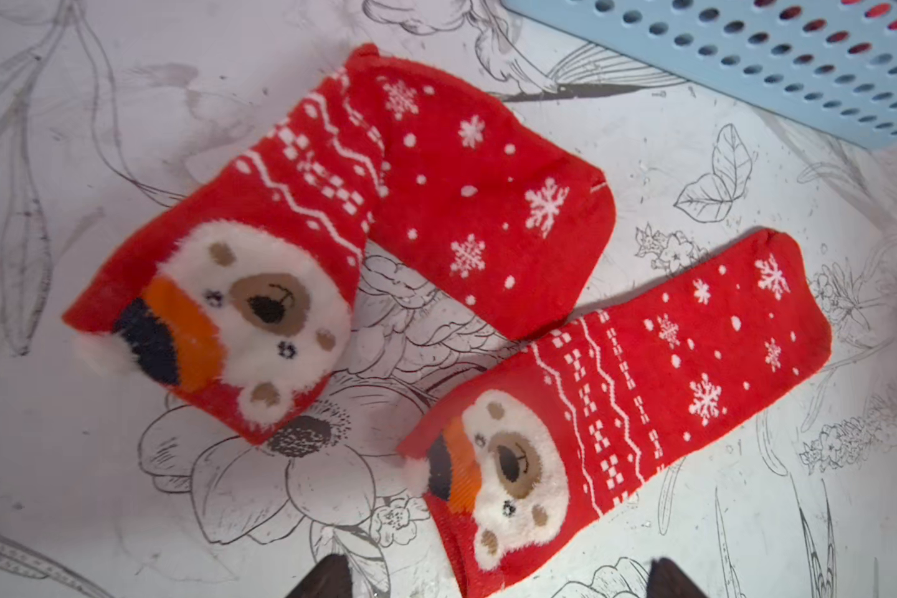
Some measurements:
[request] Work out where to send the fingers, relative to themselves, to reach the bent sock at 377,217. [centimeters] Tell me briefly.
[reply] 5.0cm to the left, 5.4cm up and 11.0cm forward from the fingertips.
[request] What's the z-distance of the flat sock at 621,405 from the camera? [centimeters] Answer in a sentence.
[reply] Its depth is about 19.6cm.
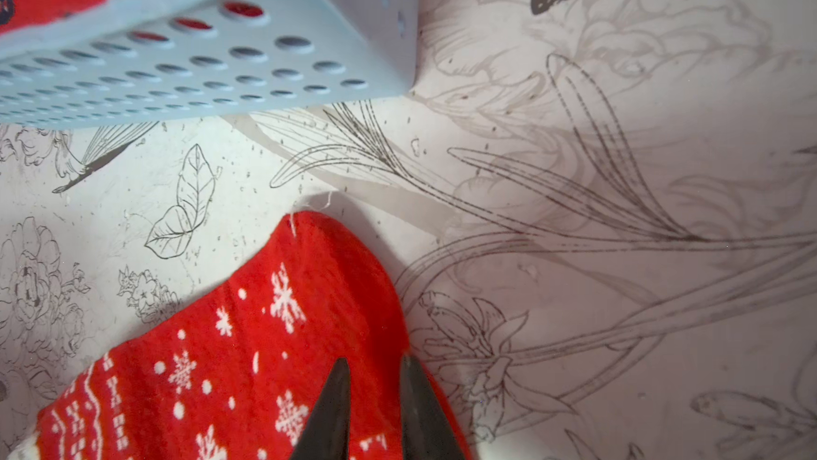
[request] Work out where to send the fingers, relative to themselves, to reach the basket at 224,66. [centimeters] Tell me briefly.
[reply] 4.4cm to the left, 7.8cm up and 3.6cm forward from the fingertips.
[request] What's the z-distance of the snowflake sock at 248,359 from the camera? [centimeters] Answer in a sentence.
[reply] Its depth is about 13.3cm.
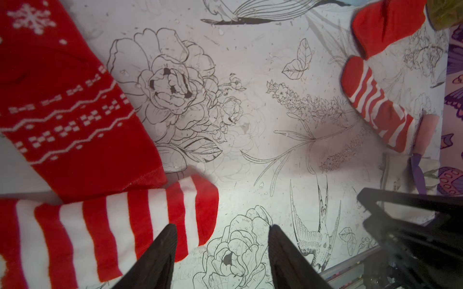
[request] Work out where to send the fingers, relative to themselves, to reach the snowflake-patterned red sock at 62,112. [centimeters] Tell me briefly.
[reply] 12.6cm to the left, 5.0cm up and 6.0cm forward from the fingertips.
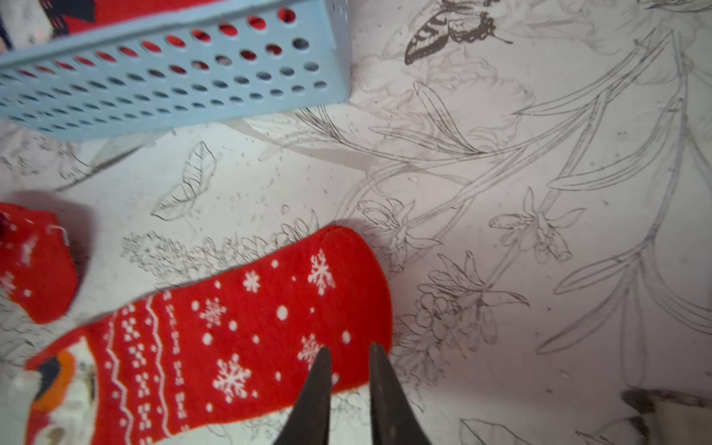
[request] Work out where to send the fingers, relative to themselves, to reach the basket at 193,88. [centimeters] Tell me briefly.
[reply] 10.0cm to the left, 8.6cm up and 11.2cm forward from the fingertips.
